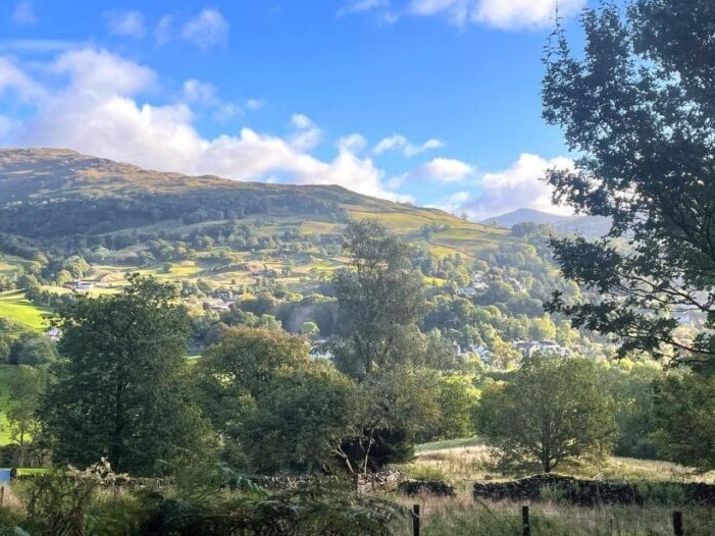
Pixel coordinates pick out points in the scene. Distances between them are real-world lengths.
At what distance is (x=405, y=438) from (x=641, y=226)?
70.0 ft

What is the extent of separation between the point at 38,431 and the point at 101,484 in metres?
37.4

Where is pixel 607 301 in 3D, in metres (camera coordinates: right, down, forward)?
(3.71, 0.49, 10.13)

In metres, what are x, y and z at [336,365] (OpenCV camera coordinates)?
(-1.28, 5.91, 41.92)

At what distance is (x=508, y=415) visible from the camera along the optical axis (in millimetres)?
27850

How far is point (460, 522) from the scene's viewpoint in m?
13.2

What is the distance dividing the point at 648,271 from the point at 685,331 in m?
7.55

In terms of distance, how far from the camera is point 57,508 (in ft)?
11.0

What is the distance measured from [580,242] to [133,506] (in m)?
8.61

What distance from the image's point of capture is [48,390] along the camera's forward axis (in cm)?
2331

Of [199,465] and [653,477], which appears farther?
[653,477]

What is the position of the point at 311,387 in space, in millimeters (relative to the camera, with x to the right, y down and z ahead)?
(-1727, 4542, 26224)

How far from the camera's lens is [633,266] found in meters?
10.1

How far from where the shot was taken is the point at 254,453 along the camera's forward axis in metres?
25.5

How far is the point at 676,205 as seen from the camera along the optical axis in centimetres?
886

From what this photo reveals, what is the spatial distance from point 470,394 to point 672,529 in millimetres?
46500

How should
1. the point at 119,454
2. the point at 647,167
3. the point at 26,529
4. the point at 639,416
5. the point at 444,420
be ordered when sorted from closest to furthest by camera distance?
the point at 26,529 < the point at 647,167 < the point at 119,454 < the point at 639,416 < the point at 444,420

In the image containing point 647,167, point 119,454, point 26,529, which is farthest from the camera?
point 119,454

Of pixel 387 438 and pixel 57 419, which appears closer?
pixel 57 419

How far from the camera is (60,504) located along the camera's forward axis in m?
3.39

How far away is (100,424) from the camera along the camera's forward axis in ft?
72.5

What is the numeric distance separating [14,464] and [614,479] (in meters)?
37.2

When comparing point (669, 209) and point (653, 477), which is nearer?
point (669, 209)
